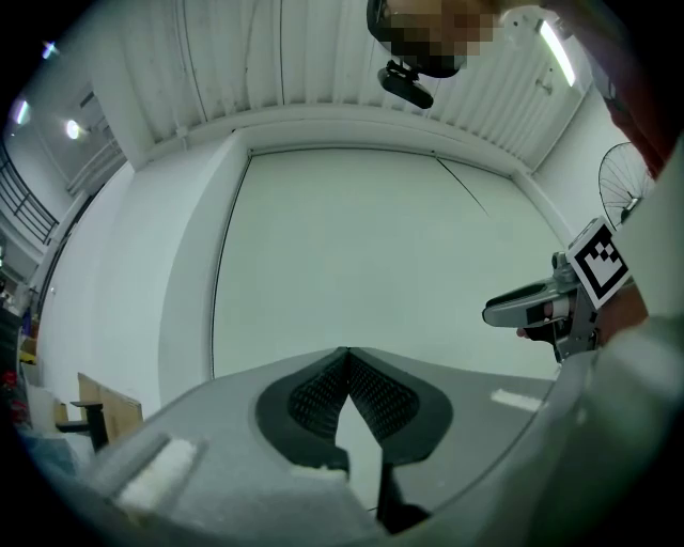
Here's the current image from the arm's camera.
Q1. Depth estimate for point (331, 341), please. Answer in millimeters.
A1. ~482 millimeters

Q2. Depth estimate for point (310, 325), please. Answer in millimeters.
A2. ~500 millimeters

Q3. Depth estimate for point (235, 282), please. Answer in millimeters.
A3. ~545 millimeters

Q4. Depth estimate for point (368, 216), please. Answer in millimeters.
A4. ~751 millimeters

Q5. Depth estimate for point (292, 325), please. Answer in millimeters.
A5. ~495 millimeters

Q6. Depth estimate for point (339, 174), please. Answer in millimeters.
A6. ~915 millimeters

